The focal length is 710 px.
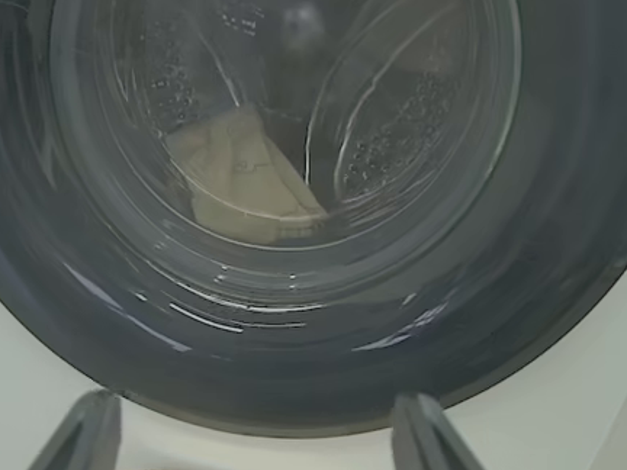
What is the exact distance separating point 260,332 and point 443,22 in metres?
0.233

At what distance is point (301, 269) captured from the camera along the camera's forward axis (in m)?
0.528

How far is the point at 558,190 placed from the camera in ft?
1.442

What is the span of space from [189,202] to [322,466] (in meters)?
0.241

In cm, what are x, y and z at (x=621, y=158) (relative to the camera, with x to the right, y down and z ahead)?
(17.6, -4.2, 42.5)

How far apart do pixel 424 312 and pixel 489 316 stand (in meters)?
0.042

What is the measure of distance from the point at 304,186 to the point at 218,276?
0.296 feet

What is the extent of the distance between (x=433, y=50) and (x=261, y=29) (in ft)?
0.363

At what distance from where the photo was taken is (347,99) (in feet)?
1.608

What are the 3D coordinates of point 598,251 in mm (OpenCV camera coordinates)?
(172, 12, 442)

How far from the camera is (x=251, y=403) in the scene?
0.494 m

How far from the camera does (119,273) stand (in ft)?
1.620

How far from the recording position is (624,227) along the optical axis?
0.435 m

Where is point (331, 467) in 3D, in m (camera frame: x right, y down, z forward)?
(0.016, 0.192, 0.566)

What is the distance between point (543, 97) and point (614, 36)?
4.8 cm

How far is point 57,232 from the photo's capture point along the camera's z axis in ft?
1.577

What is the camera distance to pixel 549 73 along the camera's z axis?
0.430m

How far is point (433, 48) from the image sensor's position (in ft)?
1.509
